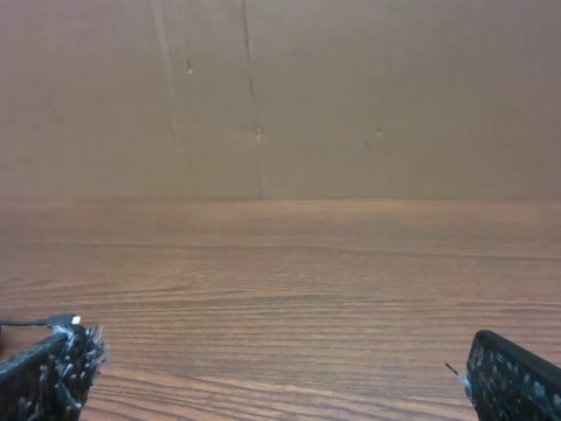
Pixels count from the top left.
Prompt: How far away does pixel (101,60) sit from the point where this was shot in cm? Round it. Answer in JSON.
Response: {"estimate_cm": 61}

Prompt: How far away does pixel (354,326) sit from the point where this was shot in cm? Round it. Answer in JSON.
Response: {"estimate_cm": 36}

Prompt: How far away does pixel (314,371) sit from the point where this was shot in cm? Round it. Answer in JSON.
Response: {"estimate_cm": 32}

Prompt: How far away does pixel (443,382) sit from the point where this was shot in cm? Round it. Answer in JSON.
Response: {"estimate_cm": 30}

Prompt: How far away does pixel (64,198) sit from the point where this was shot in cm? Round it. Answer in JSON.
Response: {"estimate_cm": 75}

Prompt: How far away does pixel (56,36) sit from the point where this was shot in cm? Round it. Answer in JSON.
Response: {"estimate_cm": 61}

